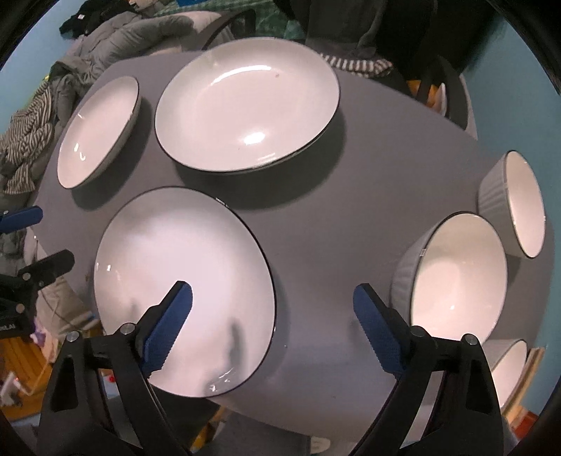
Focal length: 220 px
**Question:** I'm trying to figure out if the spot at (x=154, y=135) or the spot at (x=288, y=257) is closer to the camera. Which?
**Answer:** the spot at (x=288, y=257)

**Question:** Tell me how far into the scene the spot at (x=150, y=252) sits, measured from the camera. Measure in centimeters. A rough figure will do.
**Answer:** 17 centimeters

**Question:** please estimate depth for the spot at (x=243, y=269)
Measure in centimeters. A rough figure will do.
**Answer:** 15 centimeters

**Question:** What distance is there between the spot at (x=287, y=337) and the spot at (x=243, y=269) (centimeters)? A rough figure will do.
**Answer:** 7 centimeters

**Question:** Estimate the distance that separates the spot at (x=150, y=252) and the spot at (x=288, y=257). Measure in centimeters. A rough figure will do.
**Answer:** 12 centimeters

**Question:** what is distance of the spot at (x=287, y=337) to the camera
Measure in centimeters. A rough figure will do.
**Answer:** 16 centimeters

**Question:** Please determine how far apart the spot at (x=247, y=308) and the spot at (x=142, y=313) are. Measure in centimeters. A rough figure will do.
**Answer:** 10 centimeters

